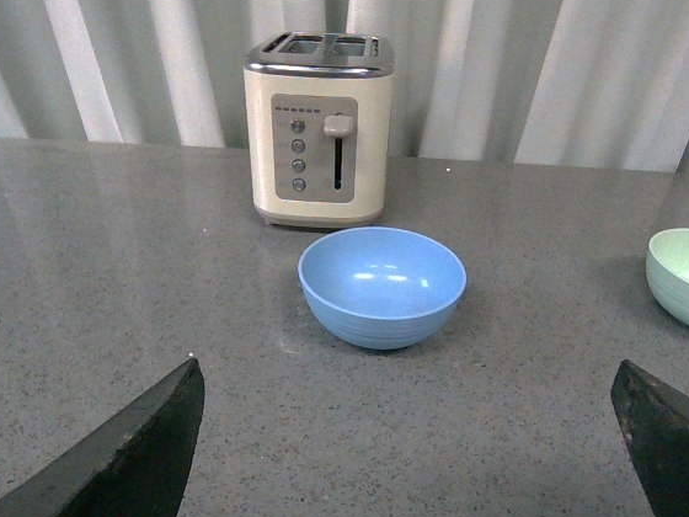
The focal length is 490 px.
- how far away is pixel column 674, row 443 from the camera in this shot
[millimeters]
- Roughly 81 mm.
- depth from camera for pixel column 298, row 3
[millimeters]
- About 706 mm from the camera.
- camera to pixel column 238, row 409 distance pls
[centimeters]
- Its depth is about 33.8 cm.
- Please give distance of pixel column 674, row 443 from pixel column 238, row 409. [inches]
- 11.7 in or so.
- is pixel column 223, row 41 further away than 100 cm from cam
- No.
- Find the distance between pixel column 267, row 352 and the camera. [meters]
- 0.393 m or so.
